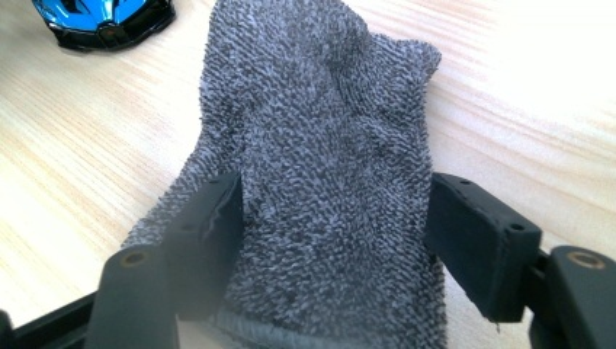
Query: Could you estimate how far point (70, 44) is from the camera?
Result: Approx. 17.6 cm.
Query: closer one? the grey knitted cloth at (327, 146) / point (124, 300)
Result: Point (124, 300).
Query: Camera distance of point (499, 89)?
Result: Approx. 15.5 cm.
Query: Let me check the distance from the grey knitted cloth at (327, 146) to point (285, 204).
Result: Approx. 2.7 cm.
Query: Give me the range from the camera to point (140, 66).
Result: Approx. 17.3 cm.
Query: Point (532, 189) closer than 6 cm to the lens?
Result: No.
